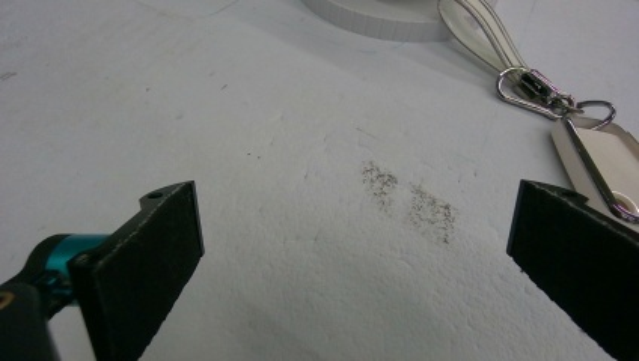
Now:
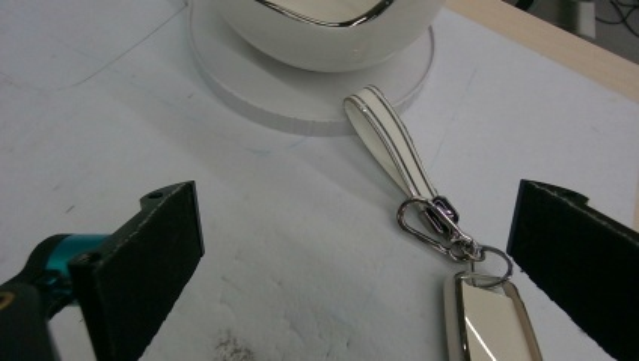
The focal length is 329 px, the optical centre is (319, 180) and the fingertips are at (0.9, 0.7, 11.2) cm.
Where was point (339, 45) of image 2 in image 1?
out of view
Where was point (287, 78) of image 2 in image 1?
out of view
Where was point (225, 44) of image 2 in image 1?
out of view
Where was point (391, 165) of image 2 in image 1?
[483, 49]
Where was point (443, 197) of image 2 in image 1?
[534, 69]
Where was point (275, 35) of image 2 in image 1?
out of view
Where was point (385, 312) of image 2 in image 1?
[502, 153]
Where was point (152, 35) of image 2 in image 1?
out of view
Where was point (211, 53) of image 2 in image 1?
out of view
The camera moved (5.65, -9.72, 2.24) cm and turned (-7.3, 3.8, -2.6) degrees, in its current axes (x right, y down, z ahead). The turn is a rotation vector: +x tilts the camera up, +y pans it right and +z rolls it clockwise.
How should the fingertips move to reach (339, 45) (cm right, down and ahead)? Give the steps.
Same point in image 1: out of view, so can't triangulate
Estimated depth: about 15.2 cm
Right of the camera = (x - centre x) * depth / focal length = (339 - 319) * 15.2 / 329 = 0.9 cm
Down from the camera = (y - centre y) * depth / focal length = (45 - 180) * 15.2 / 329 = -6.2 cm
Offset = (right, down, depth) - fingertips = (0.9, -6.2, 15.2) - (0.9, 0.7, 11.2) = (0.0, -6.9, 4.0) cm
Would the fingertips close on that exact spot? no
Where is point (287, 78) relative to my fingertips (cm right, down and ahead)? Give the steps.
Same point in image 1: out of view, so can't triangulate
Estimated depth: about 19.7 cm
Right of the camera = (x - centre x) * depth / focal length = (287 - 319) * 19.7 / 329 = -1.9 cm
Down from the camera = (y - centre y) * depth / focal length = (78 - 180) * 19.7 / 329 = -6.1 cm
Offset = (right, down, depth) - fingertips = (-1.9, -6.1, 19.7) - (0.9, 0.7, 11.2) = (-2.8, -6.8, 8.5) cm
Would the fingertips close on that exact spot? no
